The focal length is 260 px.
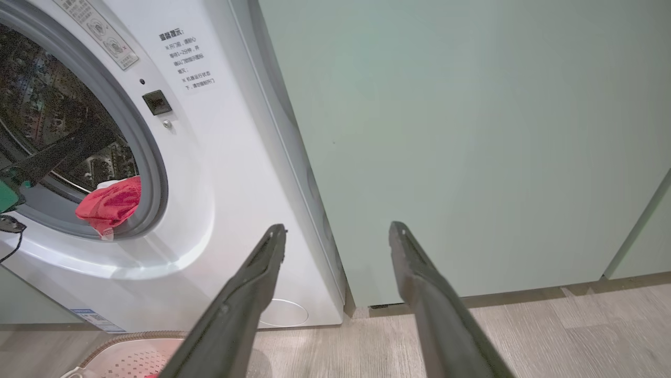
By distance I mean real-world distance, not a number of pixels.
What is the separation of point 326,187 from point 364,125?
87 mm

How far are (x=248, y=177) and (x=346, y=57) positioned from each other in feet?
0.54

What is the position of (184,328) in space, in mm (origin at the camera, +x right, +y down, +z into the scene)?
(-326, 298, 549)

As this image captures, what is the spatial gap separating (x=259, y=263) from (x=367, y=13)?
207 millimetres

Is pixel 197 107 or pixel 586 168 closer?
pixel 197 107

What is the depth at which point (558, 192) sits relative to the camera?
0.30 metres

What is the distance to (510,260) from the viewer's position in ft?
1.25

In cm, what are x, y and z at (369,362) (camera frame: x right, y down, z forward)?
(6.4, 31.6, 47.0)

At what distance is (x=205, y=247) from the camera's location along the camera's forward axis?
0.38 m

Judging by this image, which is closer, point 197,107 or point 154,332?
point 197,107

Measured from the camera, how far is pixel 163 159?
12.10 inches

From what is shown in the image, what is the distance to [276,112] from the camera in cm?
26.2

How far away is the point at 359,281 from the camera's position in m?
0.42

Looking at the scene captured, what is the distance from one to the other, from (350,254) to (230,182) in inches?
7.64

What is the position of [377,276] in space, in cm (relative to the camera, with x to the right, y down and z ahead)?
(6.7, 13.6, 41.0)

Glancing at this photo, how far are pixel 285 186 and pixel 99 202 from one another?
31.3 centimetres

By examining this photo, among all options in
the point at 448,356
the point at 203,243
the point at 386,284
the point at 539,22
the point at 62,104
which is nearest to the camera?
the point at 448,356

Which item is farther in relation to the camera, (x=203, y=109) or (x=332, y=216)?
(x=332, y=216)

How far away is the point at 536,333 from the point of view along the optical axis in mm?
447

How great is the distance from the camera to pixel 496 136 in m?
0.26

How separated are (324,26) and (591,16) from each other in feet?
0.72

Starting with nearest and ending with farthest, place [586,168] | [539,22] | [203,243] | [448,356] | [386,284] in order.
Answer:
[448,356] → [539,22] → [586,168] → [203,243] → [386,284]

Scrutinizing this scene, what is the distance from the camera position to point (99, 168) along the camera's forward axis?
0.54 metres
